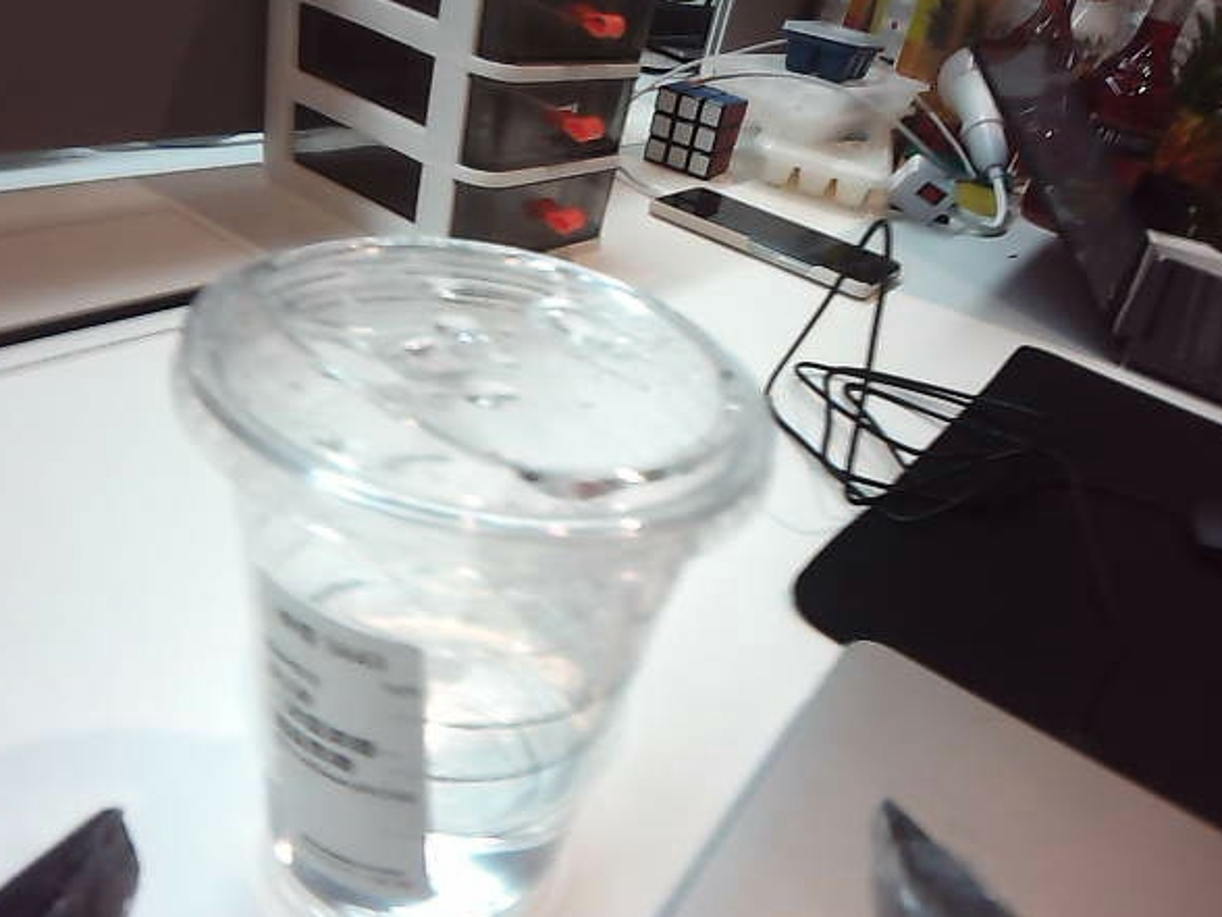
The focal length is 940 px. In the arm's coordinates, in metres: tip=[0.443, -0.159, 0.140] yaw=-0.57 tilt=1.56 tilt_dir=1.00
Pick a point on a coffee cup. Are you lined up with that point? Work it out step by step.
Coffee cup: pixel (452, 589)
Spot straight below the gripper: below the image
Gap right in the image ≈ -0.010 m
Gap up in the image ≈ 0.038 m
Image right, in the arm's axes = (cos(yaw), sin(yaw)) = (cos(-0.57), sin(-0.57)) = (0.842, -0.540)
Image up, in the arm's axes = (-sin(yaw), cos(yaw)) = (0.540, 0.842)
Move = gap right × image right + gap up × image up = -0.010 × (0.842, -0.540) + 0.038 × (0.540, 0.842) = (0.012, 0.037) m
Goal = tip + move = (0.443, -0.159) + (0.012, 0.037) = (0.455, -0.122) m
Length of the move = √(0.012² + 0.037²) = 0.039 m
Lined up (within 0.02 m)? 0.039 ≥ 0.02, so no
